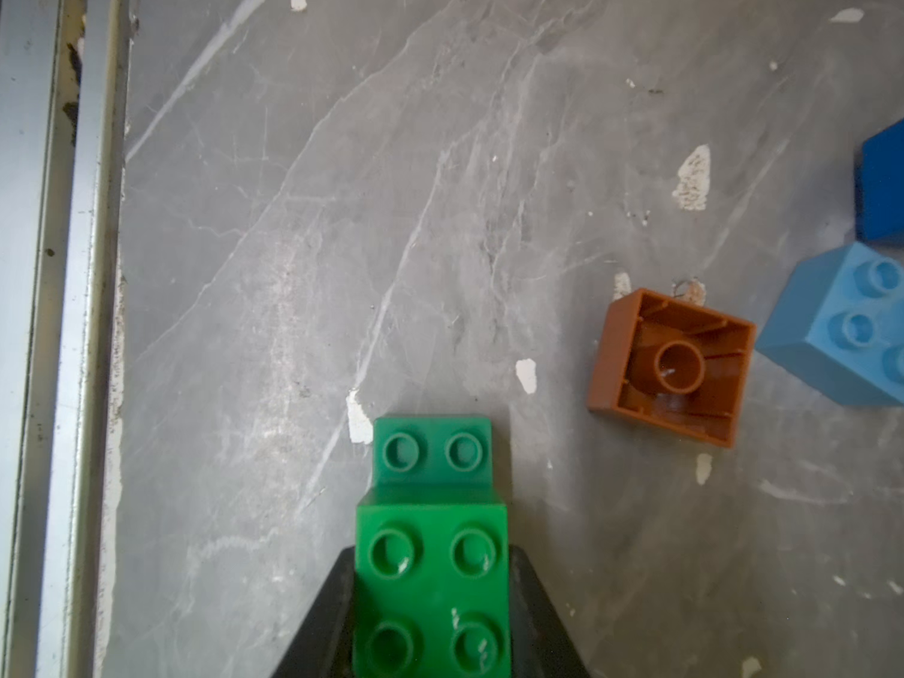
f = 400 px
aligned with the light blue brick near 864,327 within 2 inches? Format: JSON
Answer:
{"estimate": false}
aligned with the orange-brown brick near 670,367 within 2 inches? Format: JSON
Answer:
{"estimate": false}
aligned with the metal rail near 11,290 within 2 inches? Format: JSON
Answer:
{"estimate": false}
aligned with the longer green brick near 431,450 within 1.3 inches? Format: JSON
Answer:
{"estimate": true}
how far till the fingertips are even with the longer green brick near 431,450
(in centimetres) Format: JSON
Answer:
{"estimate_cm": 2.0}
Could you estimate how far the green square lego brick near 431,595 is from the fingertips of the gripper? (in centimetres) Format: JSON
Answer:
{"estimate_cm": 1.4}
